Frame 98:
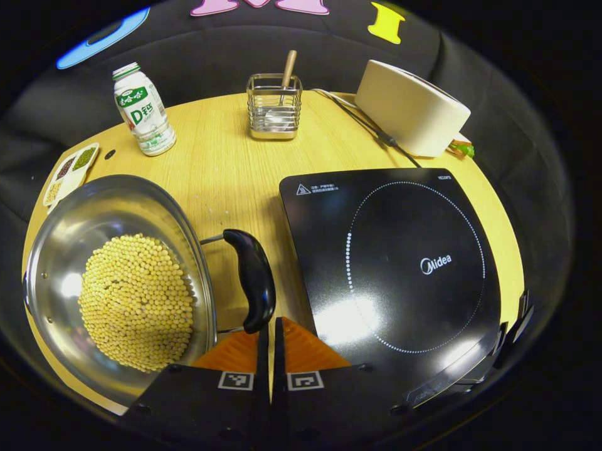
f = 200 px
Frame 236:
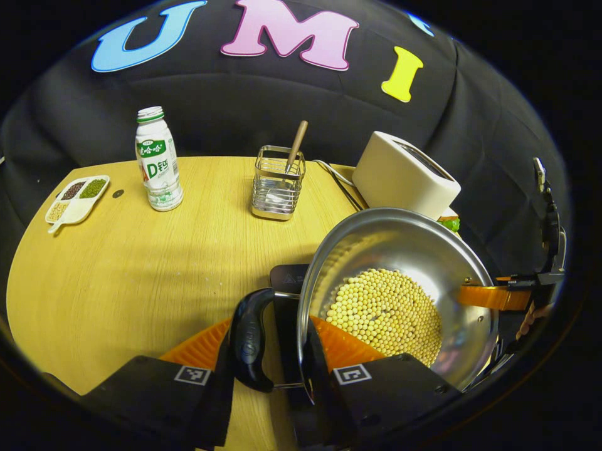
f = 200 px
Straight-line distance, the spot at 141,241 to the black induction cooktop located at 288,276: 24.1 centimetres.
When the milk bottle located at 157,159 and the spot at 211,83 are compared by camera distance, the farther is the spot at 211,83.
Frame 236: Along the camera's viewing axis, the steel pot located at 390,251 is 24.5 centimetres out.
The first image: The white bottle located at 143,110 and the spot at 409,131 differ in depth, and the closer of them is the white bottle located at 143,110.
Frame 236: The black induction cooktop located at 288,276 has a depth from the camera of 19.8 centimetres.
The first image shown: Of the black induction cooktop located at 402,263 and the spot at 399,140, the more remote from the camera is the spot at 399,140.
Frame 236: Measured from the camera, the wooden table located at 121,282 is 18.4 centimetres away.
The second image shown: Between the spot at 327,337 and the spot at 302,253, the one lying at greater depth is the spot at 302,253.
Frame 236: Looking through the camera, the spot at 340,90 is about 47.9 centimetres away.
